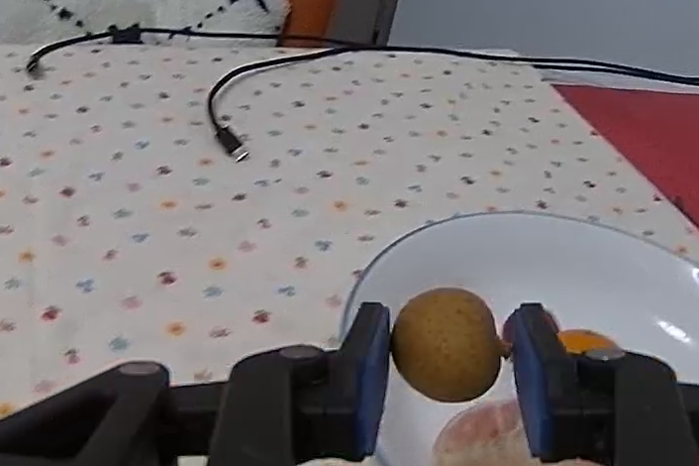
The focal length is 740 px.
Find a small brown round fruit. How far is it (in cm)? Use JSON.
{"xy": [444, 335], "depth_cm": 14.6}
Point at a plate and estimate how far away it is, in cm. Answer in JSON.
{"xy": [609, 282], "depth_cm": 33.7}
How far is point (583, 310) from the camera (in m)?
0.329
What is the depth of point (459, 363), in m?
0.145
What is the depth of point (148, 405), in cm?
8.5
